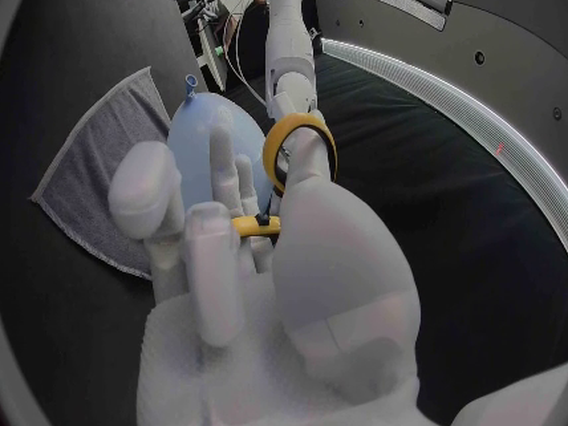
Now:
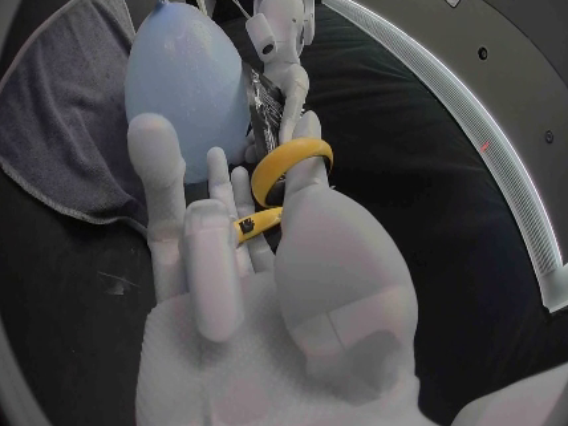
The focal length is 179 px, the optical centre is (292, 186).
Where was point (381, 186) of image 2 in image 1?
[403, 218]
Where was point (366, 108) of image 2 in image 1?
[379, 145]
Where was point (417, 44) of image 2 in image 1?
[416, 69]
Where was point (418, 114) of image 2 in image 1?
[429, 137]
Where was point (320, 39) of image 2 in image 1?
[326, 87]
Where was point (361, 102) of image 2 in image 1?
[373, 141]
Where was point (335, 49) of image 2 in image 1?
[341, 95]
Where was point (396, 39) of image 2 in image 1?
[396, 70]
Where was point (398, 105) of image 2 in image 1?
[409, 134]
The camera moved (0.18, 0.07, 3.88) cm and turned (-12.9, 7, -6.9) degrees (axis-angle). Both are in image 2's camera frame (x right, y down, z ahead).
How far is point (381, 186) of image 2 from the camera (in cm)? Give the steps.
In image 1: (403, 218)
Lens distortion: too large to triangulate
Estimated depth: about 84.0 cm
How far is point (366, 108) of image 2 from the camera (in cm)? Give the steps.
In image 1: (379, 145)
Lens distortion: too large to triangulate
Estimated depth: about 111.0 cm
